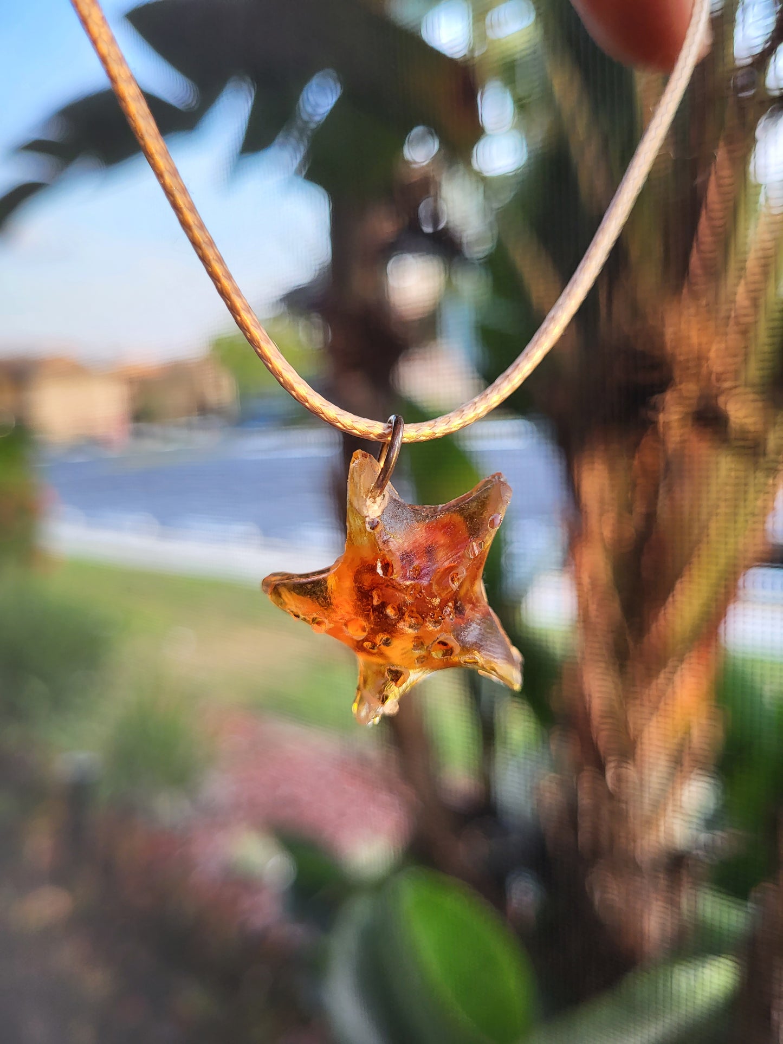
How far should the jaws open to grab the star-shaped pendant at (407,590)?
22mm
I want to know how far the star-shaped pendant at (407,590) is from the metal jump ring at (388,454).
13mm
